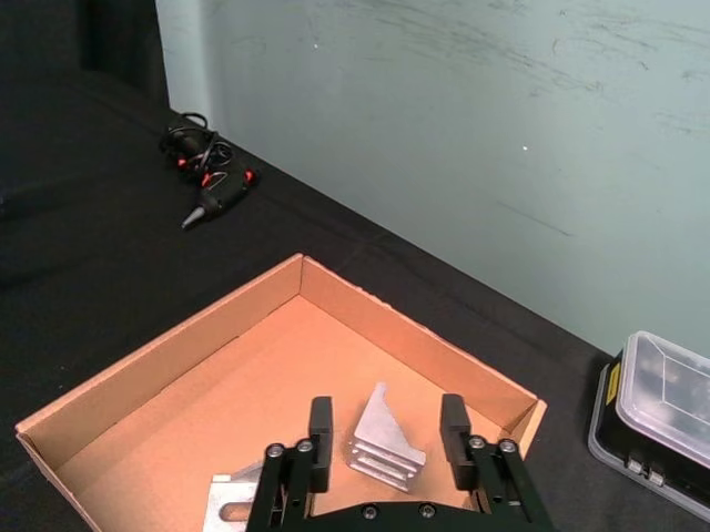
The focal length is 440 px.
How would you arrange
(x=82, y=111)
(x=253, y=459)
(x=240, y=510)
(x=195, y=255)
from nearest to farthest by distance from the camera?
(x=240, y=510), (x=253, y=459), (x=195, y=255), (x=82, y=111)

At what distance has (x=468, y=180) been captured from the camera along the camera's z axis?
2.203 ft

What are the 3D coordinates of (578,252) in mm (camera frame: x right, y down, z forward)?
(315, -21, 611)

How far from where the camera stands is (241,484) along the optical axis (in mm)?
224

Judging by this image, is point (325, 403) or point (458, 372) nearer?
point (325, 403)

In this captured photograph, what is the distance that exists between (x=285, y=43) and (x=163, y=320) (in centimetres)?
65.2

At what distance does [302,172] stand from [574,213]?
52.8 cm

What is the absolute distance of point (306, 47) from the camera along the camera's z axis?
0.76m

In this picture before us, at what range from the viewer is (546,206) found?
0.61 meters

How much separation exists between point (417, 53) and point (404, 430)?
55.7 cm

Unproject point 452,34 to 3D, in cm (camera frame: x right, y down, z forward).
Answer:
(13.5, -32.0, 59.7)

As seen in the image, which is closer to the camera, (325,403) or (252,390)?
(325,403)

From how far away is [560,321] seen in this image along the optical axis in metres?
0.68

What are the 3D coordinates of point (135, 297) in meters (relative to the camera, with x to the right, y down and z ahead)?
(-0.164, 0.023, 0.327)

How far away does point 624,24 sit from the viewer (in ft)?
1.56

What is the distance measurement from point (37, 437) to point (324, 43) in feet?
2.33

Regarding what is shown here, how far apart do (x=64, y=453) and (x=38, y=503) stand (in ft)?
0.08

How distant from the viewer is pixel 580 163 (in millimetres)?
560

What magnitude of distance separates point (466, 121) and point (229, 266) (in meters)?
0.43

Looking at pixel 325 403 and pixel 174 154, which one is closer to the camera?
pixel 325 403

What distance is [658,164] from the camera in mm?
508

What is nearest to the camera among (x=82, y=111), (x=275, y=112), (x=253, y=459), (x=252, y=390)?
(x=253, y=459)

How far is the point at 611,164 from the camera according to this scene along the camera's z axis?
53.9 centimetres
